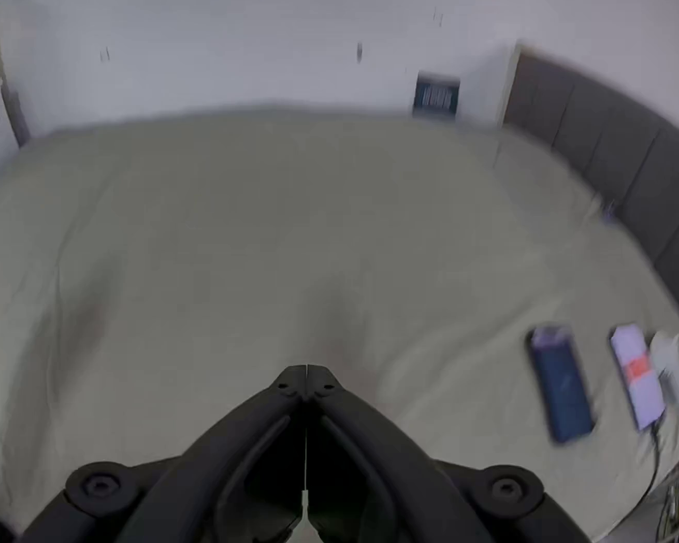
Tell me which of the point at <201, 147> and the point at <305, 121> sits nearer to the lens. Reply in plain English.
Of the two, the point at <201, 147> and the point at <305, 121>, the one nearest the camera is the point at <201, 147>.
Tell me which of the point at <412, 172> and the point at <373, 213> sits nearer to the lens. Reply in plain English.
Of the two, the point at <412, 172> and the point at <373, 213>, the one nearest the camera is the point at <373, 213>.
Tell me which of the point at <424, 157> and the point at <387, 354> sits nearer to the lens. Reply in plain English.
Of the two, the point at <424, 157> and the point at <387, 354>, the one nearest the camera is the point at <387, 354>.
